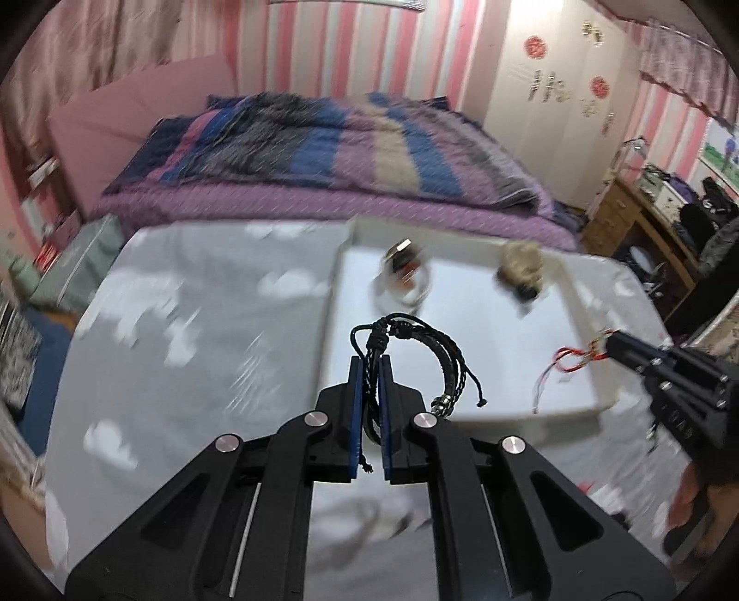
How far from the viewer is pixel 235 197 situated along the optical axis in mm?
898

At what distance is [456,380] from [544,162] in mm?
2768

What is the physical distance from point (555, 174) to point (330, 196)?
239.3 cm

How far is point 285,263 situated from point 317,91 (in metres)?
2.63

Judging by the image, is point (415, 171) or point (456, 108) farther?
point (456, 108)

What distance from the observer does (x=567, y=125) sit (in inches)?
67.97

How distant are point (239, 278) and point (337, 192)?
72.9cm

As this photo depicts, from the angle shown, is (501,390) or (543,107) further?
(543,107)

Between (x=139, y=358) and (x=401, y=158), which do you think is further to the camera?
(x=401, y=158)

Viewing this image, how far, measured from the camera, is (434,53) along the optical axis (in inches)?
72.94

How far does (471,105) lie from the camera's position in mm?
2031

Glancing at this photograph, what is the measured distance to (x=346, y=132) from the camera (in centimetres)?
126.9

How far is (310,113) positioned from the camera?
4.291 feet

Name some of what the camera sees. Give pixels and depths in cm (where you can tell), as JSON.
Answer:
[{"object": "red cord bracelet", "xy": [573, 359]}, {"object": "white tray", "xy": [508, 346], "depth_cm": 29.3}, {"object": "black braided bracelet", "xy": [416, 356]}]

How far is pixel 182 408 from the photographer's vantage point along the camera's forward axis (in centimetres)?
20.0

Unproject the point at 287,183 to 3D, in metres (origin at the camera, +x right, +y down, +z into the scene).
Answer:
(-0.292, -0.400, 0.939)

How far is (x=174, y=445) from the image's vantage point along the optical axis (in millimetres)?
176

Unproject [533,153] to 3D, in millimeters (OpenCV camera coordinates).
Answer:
(1455, -1250, 1994)
